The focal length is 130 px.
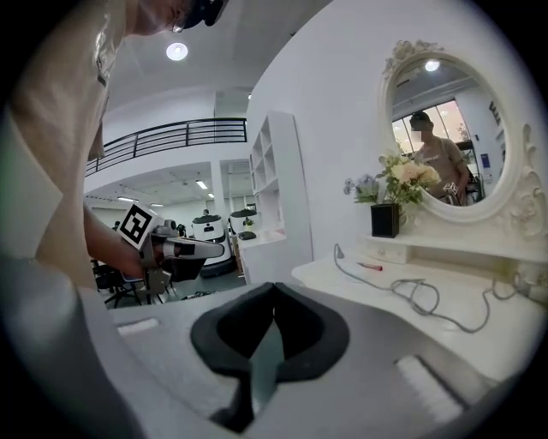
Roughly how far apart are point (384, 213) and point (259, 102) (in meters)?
2.721

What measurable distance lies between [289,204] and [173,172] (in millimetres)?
3650

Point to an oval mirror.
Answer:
(444, 129)

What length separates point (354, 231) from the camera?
720 millimetres

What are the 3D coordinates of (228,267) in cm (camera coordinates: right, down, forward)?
(-86.5, 90.2, 224.4)

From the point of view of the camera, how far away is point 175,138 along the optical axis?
2.568 metres

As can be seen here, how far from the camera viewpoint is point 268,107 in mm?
1599

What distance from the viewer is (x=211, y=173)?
2.838m

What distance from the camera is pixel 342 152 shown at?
0.696m

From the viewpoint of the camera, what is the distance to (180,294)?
1.540 metres

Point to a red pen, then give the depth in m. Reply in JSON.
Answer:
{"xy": [371, 267], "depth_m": 0.390}

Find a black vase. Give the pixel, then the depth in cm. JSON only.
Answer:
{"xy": [386, 218], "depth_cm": 38.8}

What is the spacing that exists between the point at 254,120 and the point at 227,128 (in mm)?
1179

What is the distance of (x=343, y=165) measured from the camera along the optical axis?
2.332 ft

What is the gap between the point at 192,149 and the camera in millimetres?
2665

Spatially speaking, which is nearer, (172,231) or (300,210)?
(172,231)

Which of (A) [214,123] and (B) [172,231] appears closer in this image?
(B) [172,231]

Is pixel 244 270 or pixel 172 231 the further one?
pixel 244 270

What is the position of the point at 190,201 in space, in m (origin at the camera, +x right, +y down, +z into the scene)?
(-3.390, -0.667, 4.656)

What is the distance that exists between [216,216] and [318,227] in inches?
74.83
